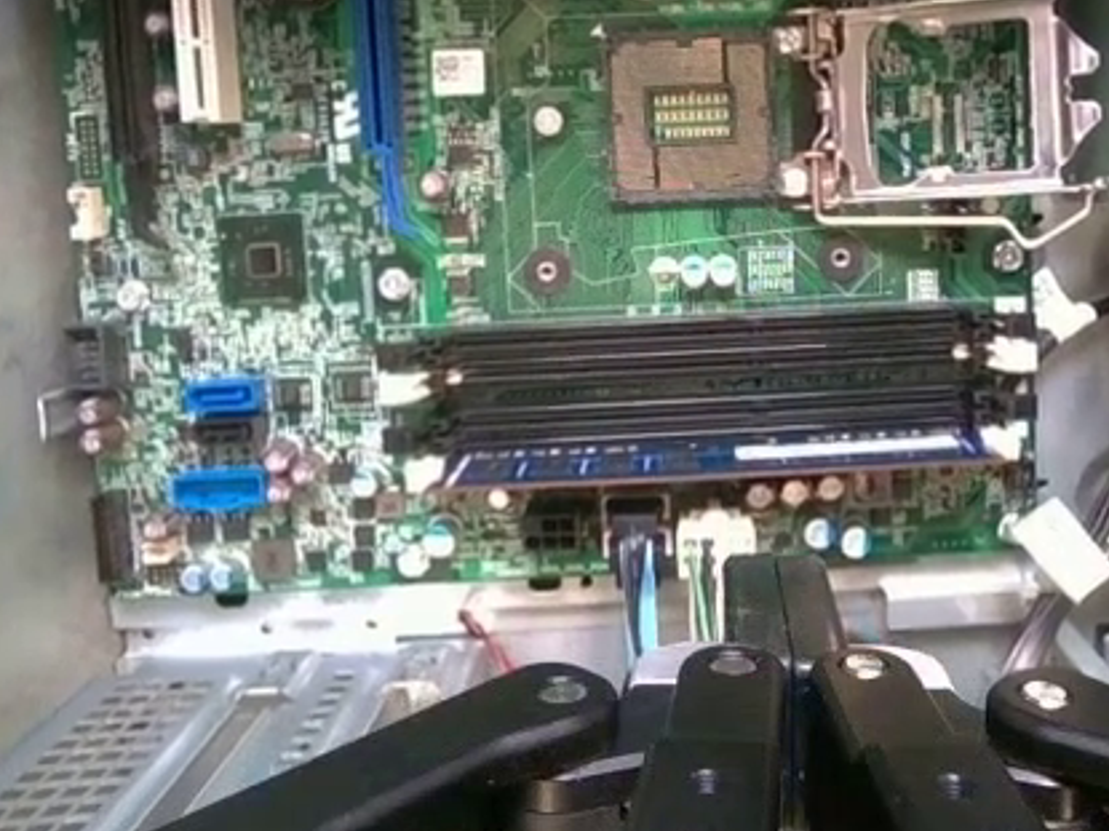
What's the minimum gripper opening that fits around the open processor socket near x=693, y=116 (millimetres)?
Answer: ~40 mm
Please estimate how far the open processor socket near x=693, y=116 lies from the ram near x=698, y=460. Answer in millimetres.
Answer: ~86 mm
